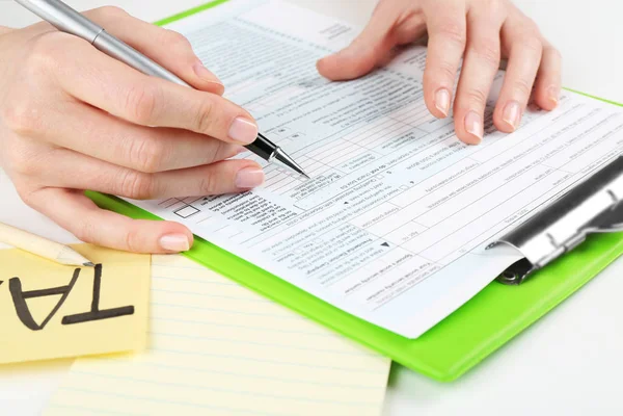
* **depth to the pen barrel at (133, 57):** 44 centimeters.
